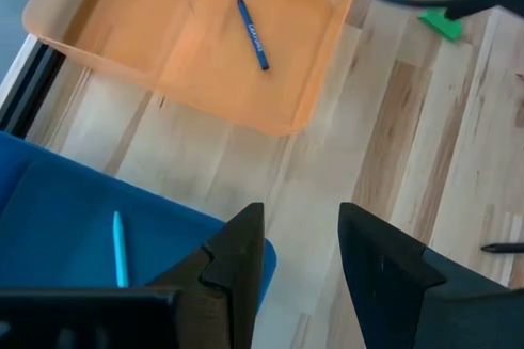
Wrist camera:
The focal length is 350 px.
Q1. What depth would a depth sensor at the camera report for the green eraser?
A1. Estimated at 381 millimetres.

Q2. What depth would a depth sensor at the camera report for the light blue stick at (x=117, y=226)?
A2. Estimated at 317 millimetres.

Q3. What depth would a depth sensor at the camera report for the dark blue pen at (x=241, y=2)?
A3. Estimated at 369 millimetres.

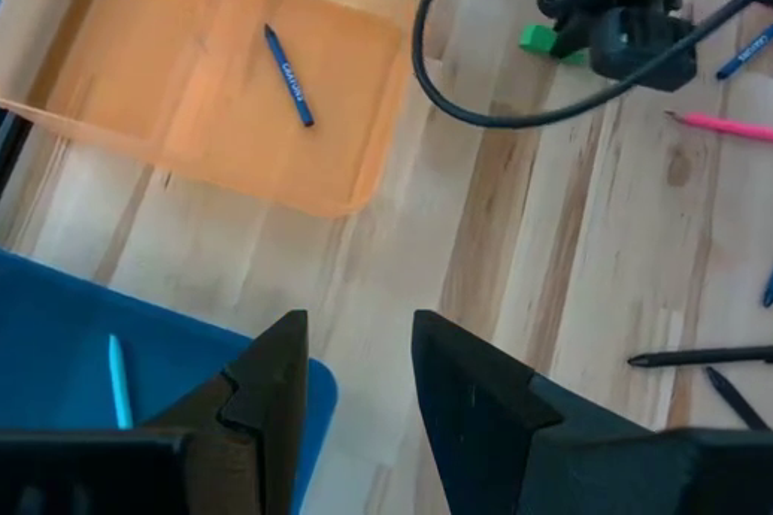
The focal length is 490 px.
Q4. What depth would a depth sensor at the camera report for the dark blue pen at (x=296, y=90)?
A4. Estimated at 359 millimetres.

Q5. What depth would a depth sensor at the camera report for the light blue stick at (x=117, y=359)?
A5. Estimated at 320 millimetres.

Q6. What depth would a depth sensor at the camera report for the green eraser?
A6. Estimated at 378 millimetres.

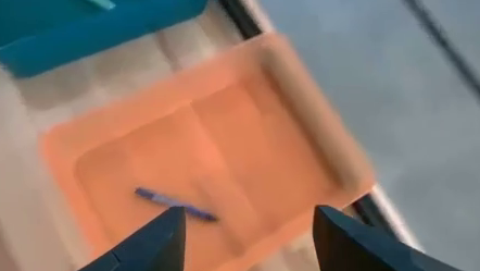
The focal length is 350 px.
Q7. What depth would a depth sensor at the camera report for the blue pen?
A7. Estimated at 355 millimetres.

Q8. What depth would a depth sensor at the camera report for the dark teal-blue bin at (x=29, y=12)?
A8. Estimated at 397 millimetres.

